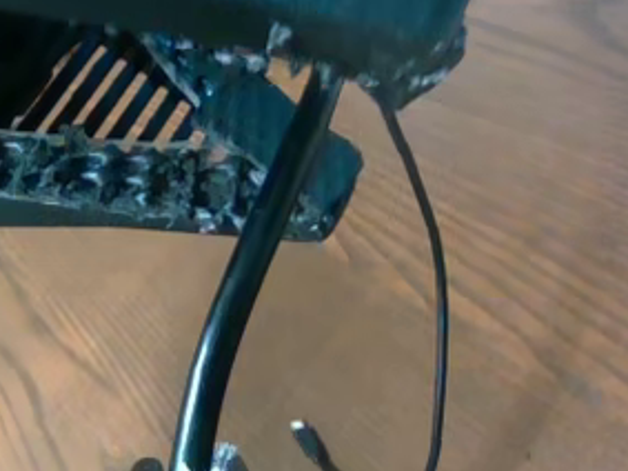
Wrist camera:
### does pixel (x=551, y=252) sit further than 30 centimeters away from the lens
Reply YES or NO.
YES

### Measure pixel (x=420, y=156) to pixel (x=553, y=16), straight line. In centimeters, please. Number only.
14.3

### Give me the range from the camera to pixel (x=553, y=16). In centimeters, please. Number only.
57.4

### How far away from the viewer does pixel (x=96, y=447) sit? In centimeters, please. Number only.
50.7

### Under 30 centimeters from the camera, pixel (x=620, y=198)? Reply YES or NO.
NO

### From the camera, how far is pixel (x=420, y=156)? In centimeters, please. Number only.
54.7

